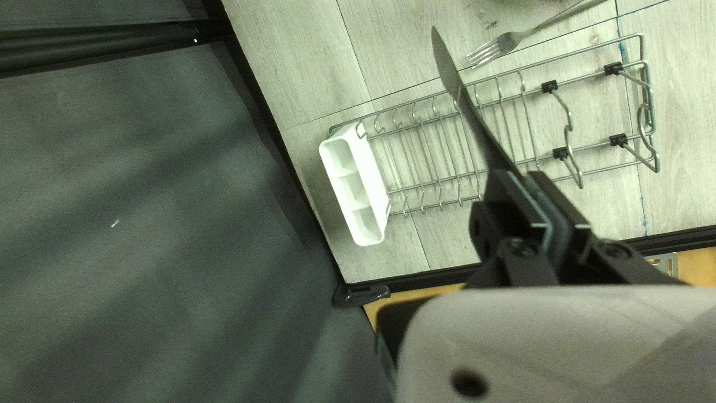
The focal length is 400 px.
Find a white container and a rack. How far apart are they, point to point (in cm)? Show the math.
White container: pixel (344, 150), depth: about 53.6 cm
Rack: pixel (421, 140), depth: about 58.1 cm
Gap across the image: about 11.2 cm
Depth gap = 58.1 - 53.6 = 4.5 cm
Distance = sqrt(gap across the image^2 + depth gap^2) = sqrt(11.2^2 + 4.5^2) = 12.1 cm
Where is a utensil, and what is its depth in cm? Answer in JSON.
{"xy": [505, 42], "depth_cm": 50.2}
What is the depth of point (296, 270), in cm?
63.7
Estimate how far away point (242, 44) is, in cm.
58.9
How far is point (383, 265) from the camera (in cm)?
69.1
